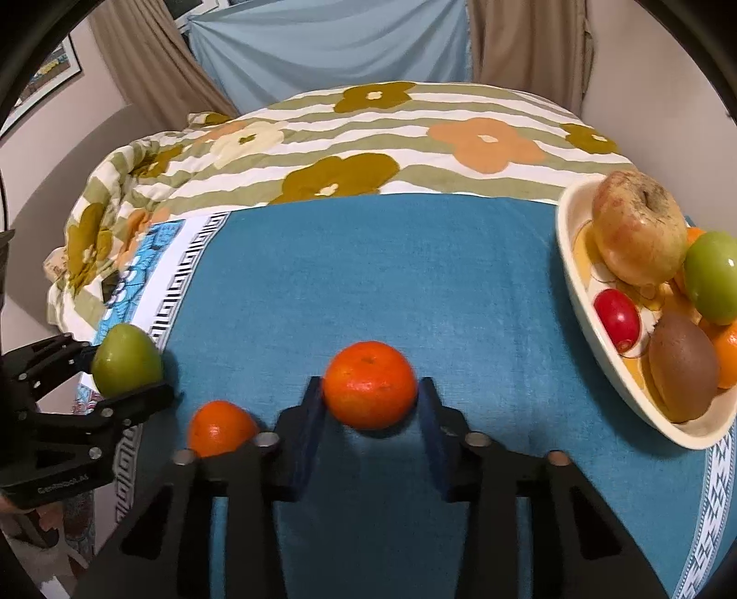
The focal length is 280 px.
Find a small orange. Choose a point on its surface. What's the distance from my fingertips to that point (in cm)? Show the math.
Where the fingertips would meet: at (371, 393), depth ≈ 12.9 cm
Small orange: at (369, 383), depth ≈ 10.3 cm
Ahead = object depth − fingertip depth = 10.3 − 12.9 = -2.6 cm
Right of the fingertips ≈ -0.1 cm
Down from the fingertips ≈ -1.1 cm
Total distance = √(ahead² + right² + down²) = √((-2.6)² + (-0.1)² + (-1.1)²) = 2.8 cm
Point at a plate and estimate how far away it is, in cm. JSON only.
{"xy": [587, 275], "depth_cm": 13.4}
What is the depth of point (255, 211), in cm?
22.3
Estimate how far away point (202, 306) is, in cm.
17.6
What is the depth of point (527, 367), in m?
0.123
